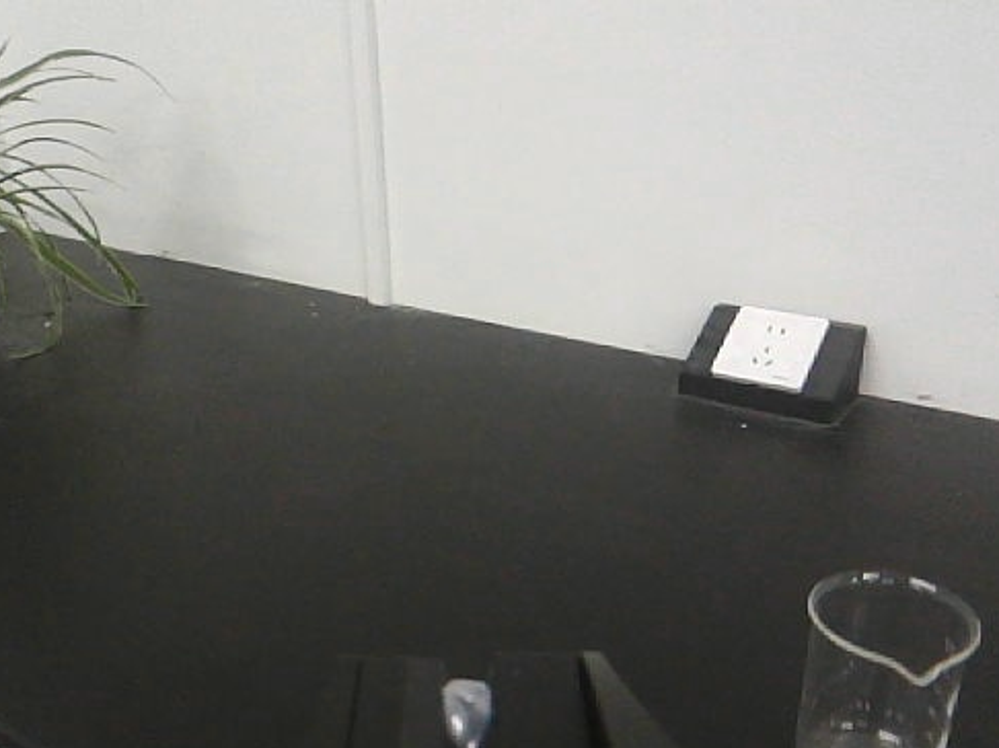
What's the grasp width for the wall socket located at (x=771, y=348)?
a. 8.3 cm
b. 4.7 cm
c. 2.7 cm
a.
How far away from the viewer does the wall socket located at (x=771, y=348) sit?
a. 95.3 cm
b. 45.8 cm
a.
